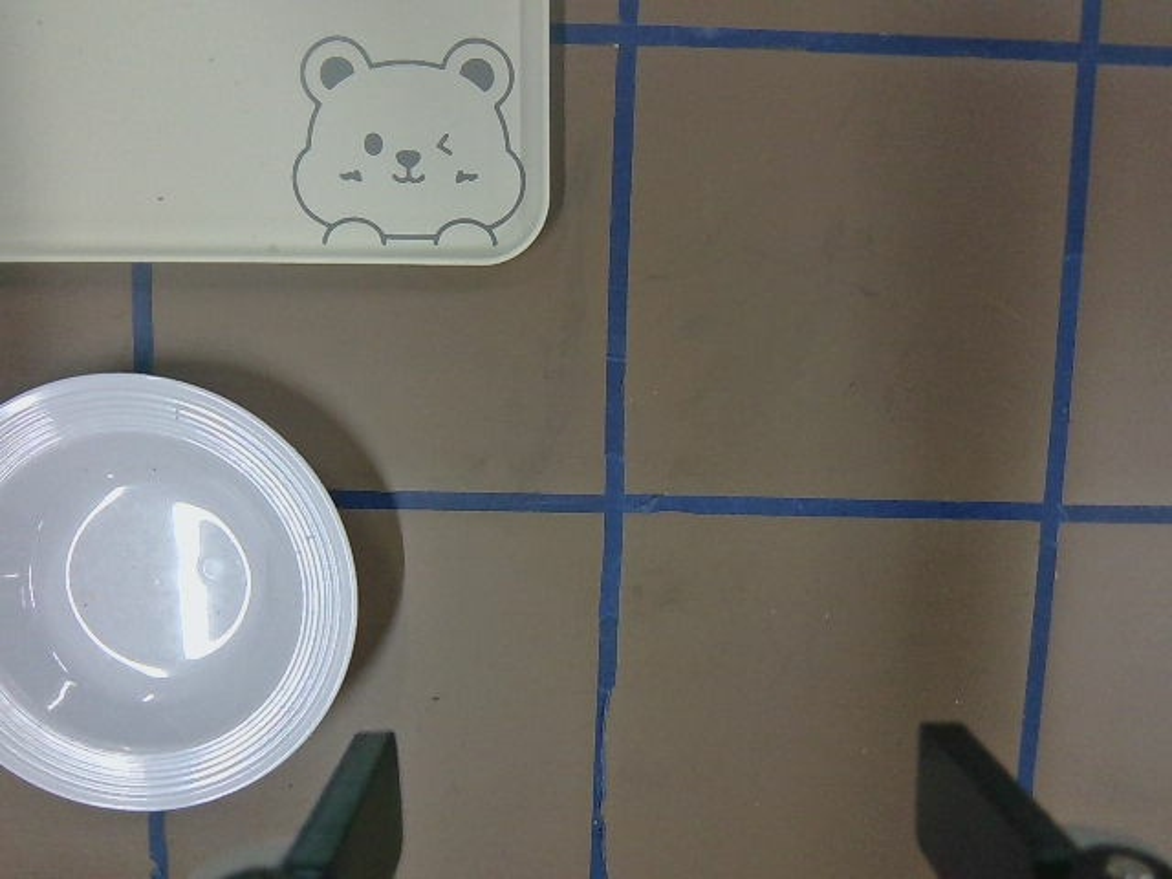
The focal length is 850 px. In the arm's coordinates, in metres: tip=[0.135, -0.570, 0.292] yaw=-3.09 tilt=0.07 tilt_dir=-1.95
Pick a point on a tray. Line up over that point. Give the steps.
Tray: pixel (209, 129)
Where the gripper would land: (599, 519)
Error right in the picture ≈ -0.190 m
Error up in the picture ≈ 0.203 m
Picture right, in the arm's axes = (cos(yaw), sin(yaw)) = (cos(-3.09), sin(-3.09)) = (-0.999, -0.052)
Picture up, in the arm's axes = (-sin(yaw), cos(yaw)) = (0.052, -0.999)
Move = error right × picture right + error up × picture up = -0.190 × (-0.999, -0.052) + 0.203 × (0.052, -0.999) = (0.200, -0.193) m
Goal = tip + move = (0.135, -0.570) + (0.200, -0.193) = (0.335, -0.763) m
Distance to move = √(0.200² + (-0.193)²) = 0.278 m
Lined up already (within 0.02 m)? 0.278 ≥ 0.02, so no
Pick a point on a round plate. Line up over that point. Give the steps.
Round plate: pixel (180, 596)
Where the gripper would land: (599, 519)
Error right in the picture ≈ -0.222 m
Error up in the picture ≈ -0.035 m
Picture right, in the arm's axes = (cos(yaw), sin(yaw)) = (cos(-3.09), sin(-3.09)) = (-0.999, -0.052)
Picture up, in the arm's axes = (-sin(yaw), cos(yaw)) = (0.052, -0.999)
Move = error right × picture right + error up × picture up = -0.222 × (-0.999, -0.052) + (-0.035) × (0.052, -0.999) = (0.220, 0.047) m
Goal = tip + move = (0.135, -0.570) + (0.220, 0.047) = (0.355, -0.523) m
Distance to move = √(0.220² + 0.047²) = 0.225 m
Lined up already (within 0.02 m)? 0.225 ≥ 0.02, so no
